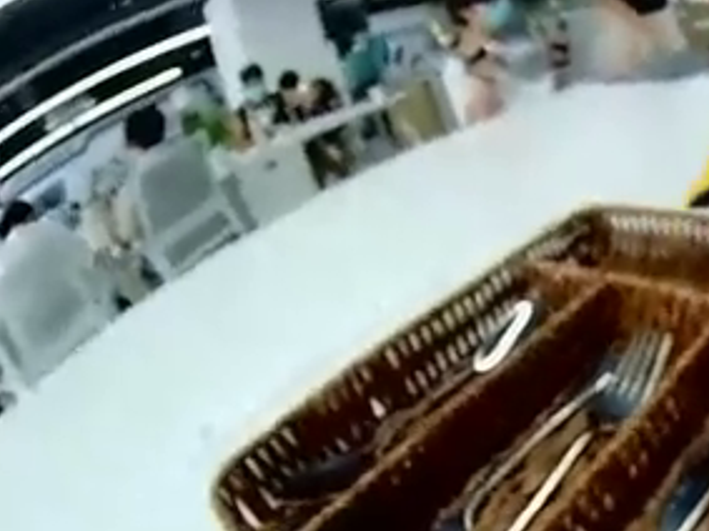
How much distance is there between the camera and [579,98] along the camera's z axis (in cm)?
115.9

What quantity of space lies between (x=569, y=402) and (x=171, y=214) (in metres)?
2.173

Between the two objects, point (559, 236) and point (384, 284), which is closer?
point (559, 236)

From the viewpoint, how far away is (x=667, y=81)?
3.609 ft

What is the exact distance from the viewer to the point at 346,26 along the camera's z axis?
4062 millimetres

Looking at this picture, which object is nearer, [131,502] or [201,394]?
[131,502]

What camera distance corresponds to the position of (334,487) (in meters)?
0.279

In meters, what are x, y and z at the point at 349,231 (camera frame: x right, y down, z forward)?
(-0.008, -0.047, 0.761)

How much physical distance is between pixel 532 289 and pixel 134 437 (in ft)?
1.306

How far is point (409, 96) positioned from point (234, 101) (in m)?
1.714

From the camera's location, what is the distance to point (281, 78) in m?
3.951

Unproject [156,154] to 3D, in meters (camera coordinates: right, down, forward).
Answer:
(-0.879, -0.469, 2.131)

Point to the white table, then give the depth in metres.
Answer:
(467,211), 0.647 metres

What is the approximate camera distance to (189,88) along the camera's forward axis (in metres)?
4.347

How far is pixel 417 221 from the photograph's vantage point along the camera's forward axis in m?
0.683

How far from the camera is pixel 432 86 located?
3281 mm

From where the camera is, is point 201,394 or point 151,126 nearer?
point 201,394

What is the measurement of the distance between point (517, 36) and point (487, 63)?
135mm
